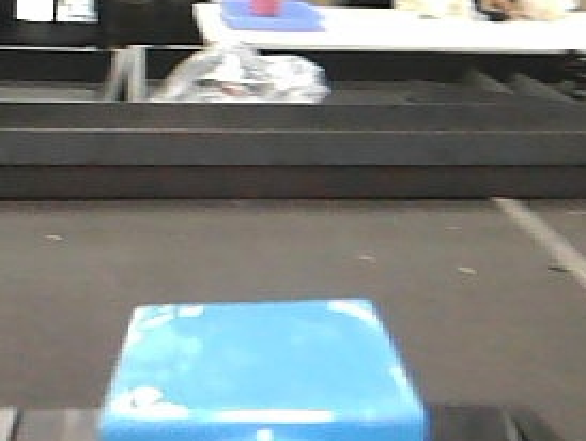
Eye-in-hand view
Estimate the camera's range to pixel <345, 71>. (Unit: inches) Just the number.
85

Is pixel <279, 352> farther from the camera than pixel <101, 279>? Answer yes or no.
No

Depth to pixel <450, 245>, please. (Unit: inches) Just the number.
41

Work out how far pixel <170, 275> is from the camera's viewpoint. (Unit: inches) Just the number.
37

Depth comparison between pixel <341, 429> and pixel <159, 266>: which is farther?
pixel <159, 266>

